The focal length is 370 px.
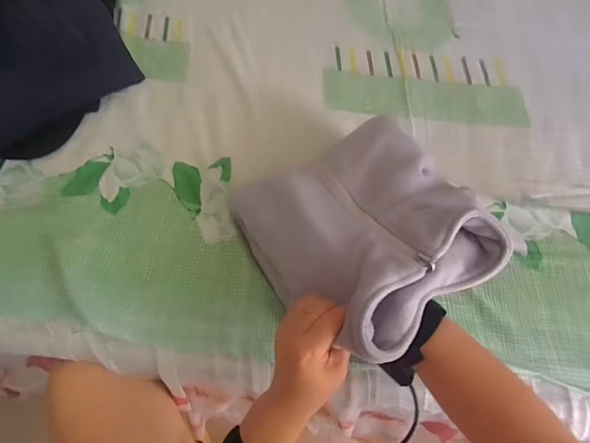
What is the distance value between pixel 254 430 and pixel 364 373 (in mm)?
150

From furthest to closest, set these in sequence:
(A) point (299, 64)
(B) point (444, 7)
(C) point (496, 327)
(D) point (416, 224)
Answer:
(B) point (444, 7) → (A) point (299, 64) → (C) point (496, 327) → (D) point (416, 224)

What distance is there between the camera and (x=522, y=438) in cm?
31.3

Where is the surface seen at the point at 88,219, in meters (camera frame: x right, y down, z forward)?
(-0.279, -0.002, 0.490)

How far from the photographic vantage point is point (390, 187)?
1.385 ft

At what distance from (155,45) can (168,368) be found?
55.0 cm

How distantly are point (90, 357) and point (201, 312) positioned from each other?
139mm

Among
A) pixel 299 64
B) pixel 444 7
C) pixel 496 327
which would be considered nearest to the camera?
pixel 496 327

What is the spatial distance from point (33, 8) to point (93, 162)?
0.715 feet

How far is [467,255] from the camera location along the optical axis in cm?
38.9

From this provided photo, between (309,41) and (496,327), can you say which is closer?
(496,327)

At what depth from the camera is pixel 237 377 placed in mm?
439

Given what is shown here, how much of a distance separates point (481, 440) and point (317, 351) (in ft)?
0.517

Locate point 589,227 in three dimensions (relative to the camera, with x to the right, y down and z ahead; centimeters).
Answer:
(41.7, 0.9, 55.1)

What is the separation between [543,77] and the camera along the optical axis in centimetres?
66.4

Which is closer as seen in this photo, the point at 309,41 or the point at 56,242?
the point at 56,242

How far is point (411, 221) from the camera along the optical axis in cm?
38.2

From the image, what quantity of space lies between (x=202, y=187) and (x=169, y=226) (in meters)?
0.076

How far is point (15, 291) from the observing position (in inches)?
17.11

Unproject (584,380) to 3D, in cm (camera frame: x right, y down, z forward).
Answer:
(33.5, 18.5, 44.9)

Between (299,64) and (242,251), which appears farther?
(299,64)

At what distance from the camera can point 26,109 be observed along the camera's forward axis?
0.536 metres

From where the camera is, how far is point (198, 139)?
571mm
